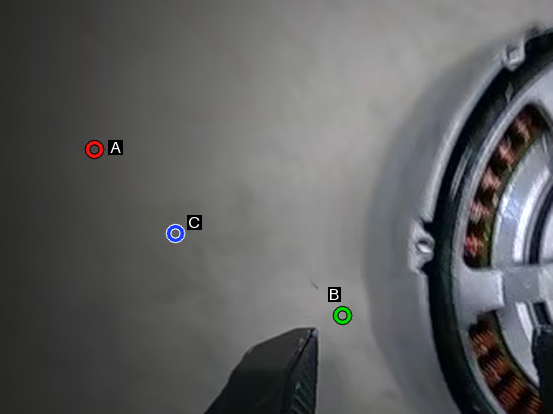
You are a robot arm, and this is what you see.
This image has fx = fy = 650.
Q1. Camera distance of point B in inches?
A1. 4.9

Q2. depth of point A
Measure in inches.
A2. 4.4

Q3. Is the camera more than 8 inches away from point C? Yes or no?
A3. No.

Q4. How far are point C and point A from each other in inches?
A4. 0.7

